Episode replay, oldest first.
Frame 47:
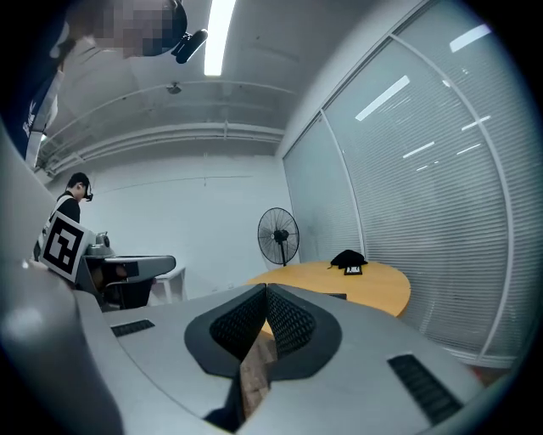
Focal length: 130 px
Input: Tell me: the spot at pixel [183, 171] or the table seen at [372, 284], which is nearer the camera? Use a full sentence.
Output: Between the spot at pixel [183, 171] and the table seen at [372, 284], the lens is nearest to the table seen at [372, 284].
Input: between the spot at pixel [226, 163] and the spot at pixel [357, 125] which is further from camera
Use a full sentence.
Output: Comparing how far the spot at pixel [226, 163] and the spot at pixel [357, 125] are from the camera, the farther is the spot at pixel [226, 163].
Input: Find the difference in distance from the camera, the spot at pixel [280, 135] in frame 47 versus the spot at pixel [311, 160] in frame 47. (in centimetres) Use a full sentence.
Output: Seen from the camera, the spot at pixel [280, 135] in frame 47 lies further off than the spot at pixel [311, 160] in frame 47 by about 57 centimetres.
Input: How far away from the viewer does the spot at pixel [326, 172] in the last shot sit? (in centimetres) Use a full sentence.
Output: In camera coordinates, the spot at pixel [326, 172] in the last shot has a depth of 130 centimetres.
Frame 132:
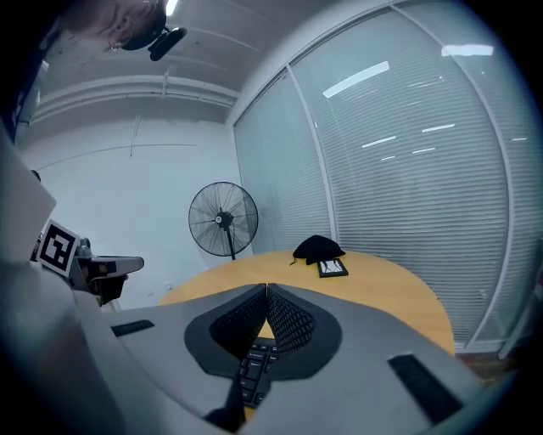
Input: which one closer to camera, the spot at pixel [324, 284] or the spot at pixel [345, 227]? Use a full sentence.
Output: Comparing the spot at pixel [324, 284] with the spot at pixel [345, 227], the nearer to the camera is the spot at pixel [324, 284].
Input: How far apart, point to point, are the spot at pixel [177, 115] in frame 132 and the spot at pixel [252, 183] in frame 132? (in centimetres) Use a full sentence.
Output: A string stretched from the spot at pixel [177, 115] in frame 132 to the spot at pixel [252, 183] in frame 132 would measure 157 centimetres.
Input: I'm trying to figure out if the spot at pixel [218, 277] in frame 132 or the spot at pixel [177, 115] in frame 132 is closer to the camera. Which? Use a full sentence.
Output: Comparing how far the spot at pixel [218, 277] in frame 132 and the spot at pixel [177, 115] in frame 132 are from the camera, the nearer is the spot at pixel [218, 277] in frame 132.
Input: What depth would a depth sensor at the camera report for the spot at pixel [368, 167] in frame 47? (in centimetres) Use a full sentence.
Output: From where the picture was taken, the spot at pixel [368, 167] in frame 47 is about 86 centimetres away.
